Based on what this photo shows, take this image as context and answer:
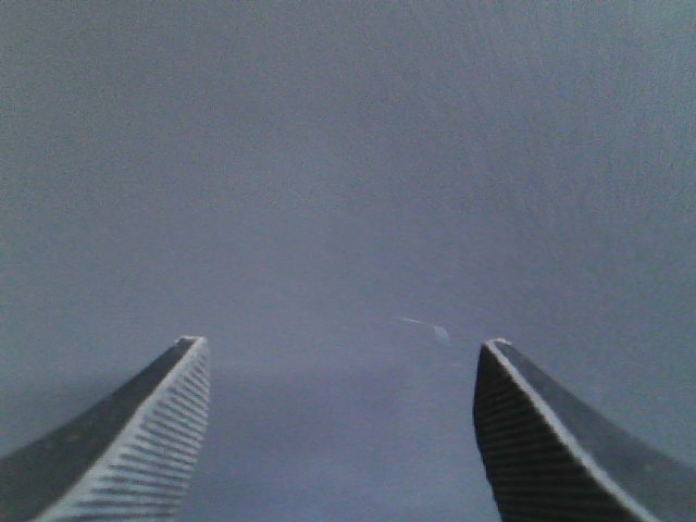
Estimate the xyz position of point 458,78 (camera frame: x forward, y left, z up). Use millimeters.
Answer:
(210, -43, 64)

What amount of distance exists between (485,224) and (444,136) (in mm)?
37

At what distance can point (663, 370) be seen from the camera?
207 millimetres

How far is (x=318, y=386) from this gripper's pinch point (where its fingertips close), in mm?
124

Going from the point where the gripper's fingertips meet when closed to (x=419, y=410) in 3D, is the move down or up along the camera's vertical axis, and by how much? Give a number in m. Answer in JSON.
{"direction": "down", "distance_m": 0.046}

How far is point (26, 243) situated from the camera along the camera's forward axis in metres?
0.216

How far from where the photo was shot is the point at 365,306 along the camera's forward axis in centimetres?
21.4

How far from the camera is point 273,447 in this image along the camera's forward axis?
26.8 centimetres

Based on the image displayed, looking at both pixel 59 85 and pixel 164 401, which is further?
pixel 59 85

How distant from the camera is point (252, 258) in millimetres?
212

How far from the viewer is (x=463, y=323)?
21.1 centimetres

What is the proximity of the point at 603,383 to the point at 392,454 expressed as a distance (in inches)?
4.20

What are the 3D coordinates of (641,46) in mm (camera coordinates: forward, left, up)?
(202, -109, 73)

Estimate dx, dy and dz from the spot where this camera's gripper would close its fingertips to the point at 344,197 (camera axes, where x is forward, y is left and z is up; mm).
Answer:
(88, 1, 48)

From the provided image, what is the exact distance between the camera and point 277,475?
0.275m

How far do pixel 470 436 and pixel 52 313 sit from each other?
19.9 centimetres

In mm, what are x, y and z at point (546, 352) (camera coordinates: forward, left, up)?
(216, -79, -44)

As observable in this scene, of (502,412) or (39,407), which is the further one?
(39,407)

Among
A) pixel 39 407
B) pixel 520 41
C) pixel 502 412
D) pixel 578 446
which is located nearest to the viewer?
pixel 578 446

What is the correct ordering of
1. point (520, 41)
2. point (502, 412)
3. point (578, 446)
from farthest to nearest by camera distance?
1. point (520, 41)
2. point (502, 412)
3. point (578, 446)

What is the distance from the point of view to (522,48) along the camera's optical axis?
7.99 inches

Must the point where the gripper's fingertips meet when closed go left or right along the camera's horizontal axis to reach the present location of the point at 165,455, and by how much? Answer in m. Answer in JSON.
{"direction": "left", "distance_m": 0.031}

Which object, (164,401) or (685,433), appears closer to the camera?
(164,401)

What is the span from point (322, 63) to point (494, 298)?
11.2cm

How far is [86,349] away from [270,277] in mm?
92

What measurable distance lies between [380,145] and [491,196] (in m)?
0.047

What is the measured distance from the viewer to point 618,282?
0.675ft
